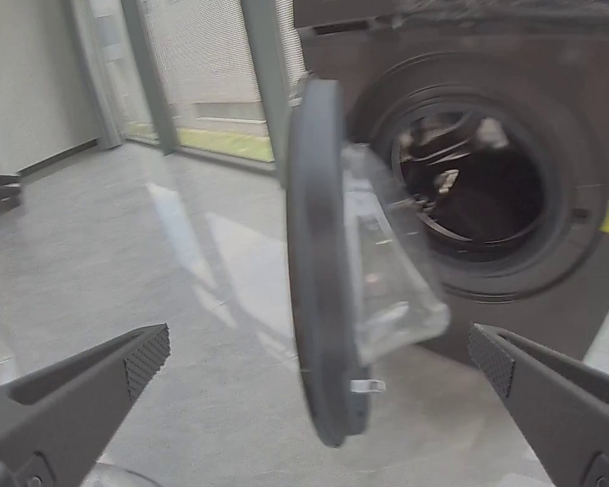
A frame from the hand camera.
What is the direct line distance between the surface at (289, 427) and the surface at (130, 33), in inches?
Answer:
103.0
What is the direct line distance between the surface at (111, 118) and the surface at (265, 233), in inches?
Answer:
106.8
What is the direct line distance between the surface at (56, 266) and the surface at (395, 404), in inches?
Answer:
62.3
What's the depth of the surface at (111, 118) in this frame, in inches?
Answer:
114.6
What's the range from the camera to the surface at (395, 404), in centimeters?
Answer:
69.9
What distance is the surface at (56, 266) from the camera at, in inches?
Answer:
54.5
